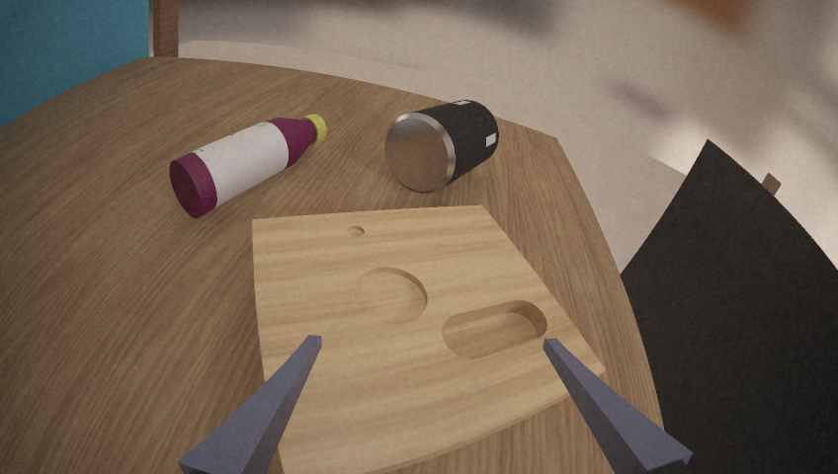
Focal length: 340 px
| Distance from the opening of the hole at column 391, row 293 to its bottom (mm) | 5 |
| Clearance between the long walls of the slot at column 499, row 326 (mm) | 30 |
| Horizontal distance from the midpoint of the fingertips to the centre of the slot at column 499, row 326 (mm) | 58 |
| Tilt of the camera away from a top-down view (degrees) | 51 |
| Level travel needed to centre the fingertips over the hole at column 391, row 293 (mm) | 51 |
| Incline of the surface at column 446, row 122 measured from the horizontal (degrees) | 22 |
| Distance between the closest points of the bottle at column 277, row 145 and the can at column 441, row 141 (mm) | 63 |
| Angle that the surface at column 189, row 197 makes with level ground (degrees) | 90 |
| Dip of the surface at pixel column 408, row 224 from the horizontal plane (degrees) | 0 |
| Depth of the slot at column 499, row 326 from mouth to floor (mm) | 13 |
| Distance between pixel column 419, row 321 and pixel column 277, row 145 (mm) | 183 |
